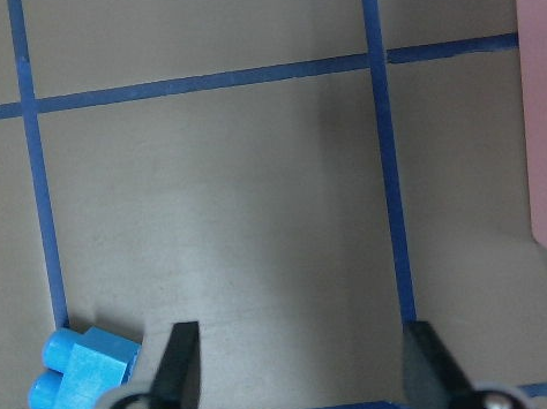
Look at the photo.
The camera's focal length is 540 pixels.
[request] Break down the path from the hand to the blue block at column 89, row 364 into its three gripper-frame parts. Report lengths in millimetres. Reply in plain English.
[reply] 126 mm to the left, 100 mm down and 171 mm forward from the fingertips.
